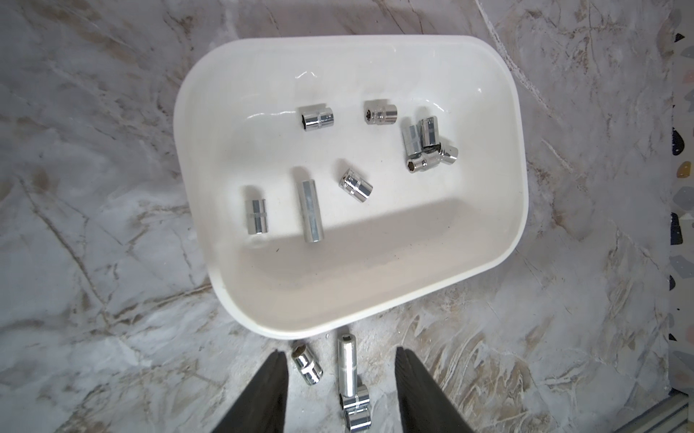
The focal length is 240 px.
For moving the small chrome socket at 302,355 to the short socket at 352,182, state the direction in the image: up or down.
Up.

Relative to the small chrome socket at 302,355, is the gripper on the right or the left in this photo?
Right.

